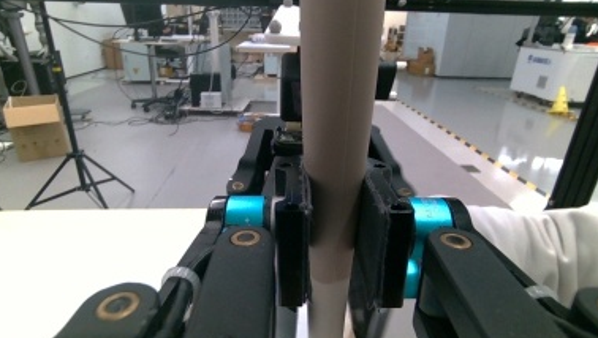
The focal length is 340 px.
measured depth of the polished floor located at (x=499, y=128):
322.1 centimetres
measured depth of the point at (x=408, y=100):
412.2 centimetres
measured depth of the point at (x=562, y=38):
379.2 centimetres
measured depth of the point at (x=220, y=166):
225.7 centimetres
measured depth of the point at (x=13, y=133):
208.5 centimetres
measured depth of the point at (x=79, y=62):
440.5 centimetres
